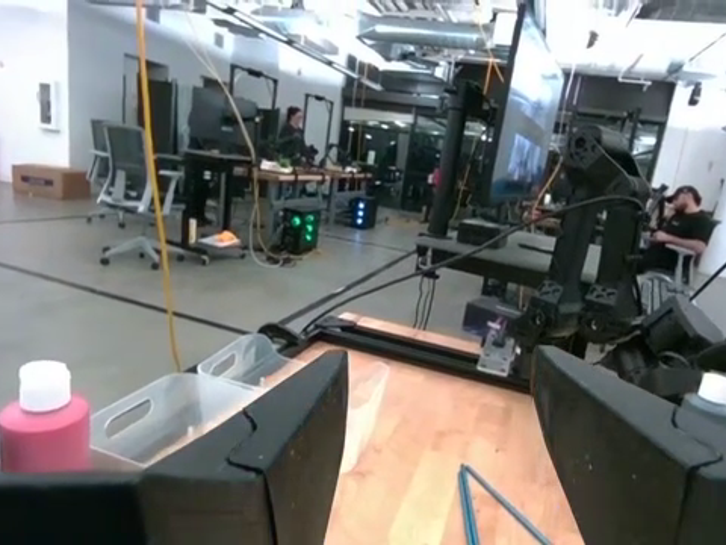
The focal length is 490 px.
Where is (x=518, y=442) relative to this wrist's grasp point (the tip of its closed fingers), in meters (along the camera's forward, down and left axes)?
(0.511, 0.200, -0.185)

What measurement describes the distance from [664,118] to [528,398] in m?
6.046

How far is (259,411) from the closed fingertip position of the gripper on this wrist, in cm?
4.6

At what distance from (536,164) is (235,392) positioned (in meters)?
1.247

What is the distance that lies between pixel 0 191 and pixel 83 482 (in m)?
7.692

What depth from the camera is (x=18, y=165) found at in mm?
6240

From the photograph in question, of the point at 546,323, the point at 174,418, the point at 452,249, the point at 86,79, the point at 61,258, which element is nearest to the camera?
the point at 174,418

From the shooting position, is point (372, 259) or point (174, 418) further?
point (372, 259)

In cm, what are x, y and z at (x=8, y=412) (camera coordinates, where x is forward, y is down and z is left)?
(32.5, 9.0, 22.8)

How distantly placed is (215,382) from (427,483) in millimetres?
251

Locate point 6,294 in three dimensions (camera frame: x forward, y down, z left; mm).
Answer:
(3263, 142, 2288)

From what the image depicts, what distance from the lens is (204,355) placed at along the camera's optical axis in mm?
2761

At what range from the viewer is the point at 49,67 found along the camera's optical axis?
6.062 m

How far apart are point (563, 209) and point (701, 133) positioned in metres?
5.987

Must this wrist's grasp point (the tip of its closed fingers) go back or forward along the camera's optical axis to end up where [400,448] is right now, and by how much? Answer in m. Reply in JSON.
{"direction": "forward", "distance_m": 0.472}

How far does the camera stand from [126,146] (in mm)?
4037

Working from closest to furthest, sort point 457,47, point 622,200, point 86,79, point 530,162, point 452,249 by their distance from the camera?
point 622,200 < point 452,249 < point 530,162 < point 457,47 < point 86,79

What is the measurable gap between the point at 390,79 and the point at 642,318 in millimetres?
5903

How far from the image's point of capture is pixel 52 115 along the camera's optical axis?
6.192 m

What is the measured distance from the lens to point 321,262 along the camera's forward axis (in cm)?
518.4

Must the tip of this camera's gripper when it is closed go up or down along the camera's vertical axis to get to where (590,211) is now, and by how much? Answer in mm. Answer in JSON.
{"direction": "up", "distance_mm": 109}

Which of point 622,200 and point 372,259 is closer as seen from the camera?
point 622,200

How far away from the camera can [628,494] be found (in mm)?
67

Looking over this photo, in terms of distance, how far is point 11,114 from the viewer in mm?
6255

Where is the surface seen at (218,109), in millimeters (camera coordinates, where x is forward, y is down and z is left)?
(4537, -1478, 1304)

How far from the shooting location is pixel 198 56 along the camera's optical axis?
5925mm

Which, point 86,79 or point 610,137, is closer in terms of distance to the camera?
point 610,137
